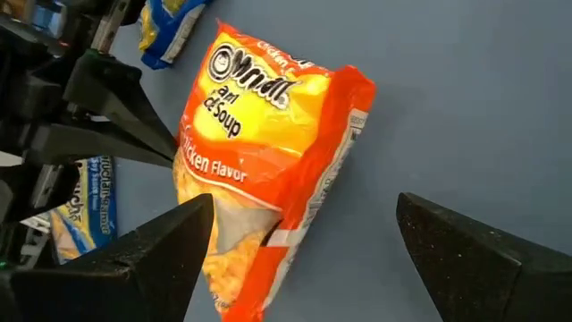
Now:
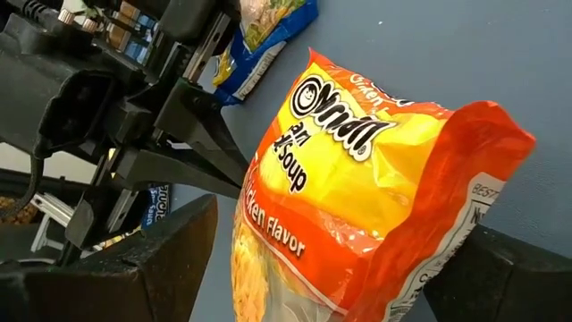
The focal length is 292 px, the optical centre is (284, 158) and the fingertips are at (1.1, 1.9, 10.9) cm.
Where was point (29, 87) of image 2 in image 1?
out of view
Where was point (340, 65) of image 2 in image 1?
[247, 33]
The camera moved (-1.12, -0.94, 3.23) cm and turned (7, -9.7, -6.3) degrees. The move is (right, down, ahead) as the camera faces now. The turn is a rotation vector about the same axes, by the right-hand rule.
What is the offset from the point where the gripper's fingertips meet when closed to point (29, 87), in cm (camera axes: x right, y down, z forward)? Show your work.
Same point in image 1: out of view, so can't triangulate
Depth by eye ≈ 12.7 cm
Right of the camera ≈ -11.2 cm
Down from the camera ≈ -3.2 cm
From the fingertips = (right, down, depth) − fingertips = (-11.2, -3.2, 12.7) − (1.1, 1.9, 10.9) = (-12.3, -5.1, 1.8) cm
Would the fingertips close on that exact spot? no
